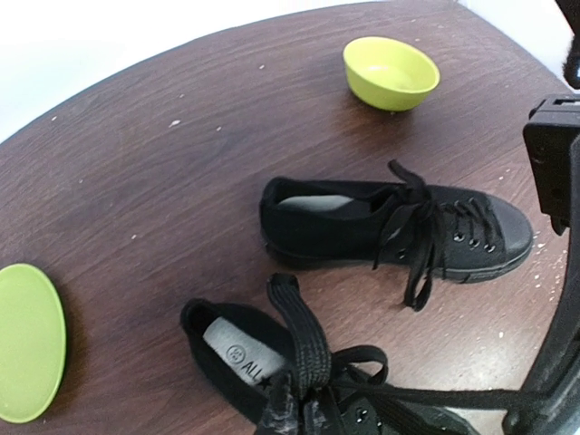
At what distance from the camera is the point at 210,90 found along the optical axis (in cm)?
34.0

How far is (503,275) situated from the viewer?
0.815ft

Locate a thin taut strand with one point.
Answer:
[435, 394]

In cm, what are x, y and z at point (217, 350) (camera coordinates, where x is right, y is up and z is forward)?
(-5.2, -8.1, 18.4)

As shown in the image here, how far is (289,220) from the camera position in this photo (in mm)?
197

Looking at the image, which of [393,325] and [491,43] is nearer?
[393,325]

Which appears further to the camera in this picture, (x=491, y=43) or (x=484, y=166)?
(x=491, y=43)

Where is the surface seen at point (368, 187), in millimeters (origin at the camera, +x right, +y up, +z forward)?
(56, 32, 239)

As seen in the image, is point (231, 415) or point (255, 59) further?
point (255, 59)

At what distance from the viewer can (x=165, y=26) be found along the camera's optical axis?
37.7 centimetres

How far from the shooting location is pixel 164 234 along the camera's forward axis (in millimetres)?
255

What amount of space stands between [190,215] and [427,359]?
23.8 centimetres

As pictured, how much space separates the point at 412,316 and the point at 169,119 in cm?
32.6

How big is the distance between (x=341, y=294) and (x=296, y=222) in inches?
3.09

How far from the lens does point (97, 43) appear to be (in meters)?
0.331

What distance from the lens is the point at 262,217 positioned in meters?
0.208

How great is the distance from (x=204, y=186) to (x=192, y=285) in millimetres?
96

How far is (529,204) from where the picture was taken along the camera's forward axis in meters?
0.288
